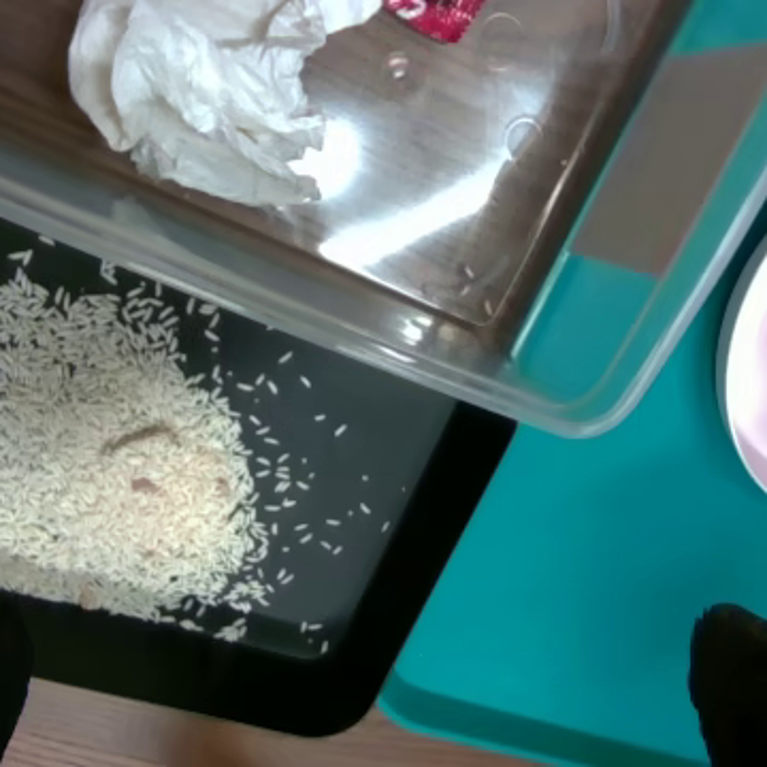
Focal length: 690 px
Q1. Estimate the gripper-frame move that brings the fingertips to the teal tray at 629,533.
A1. right by 13.5cm, down by 15.0cm and forward by 21.2cm

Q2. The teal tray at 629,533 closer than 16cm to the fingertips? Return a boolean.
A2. false

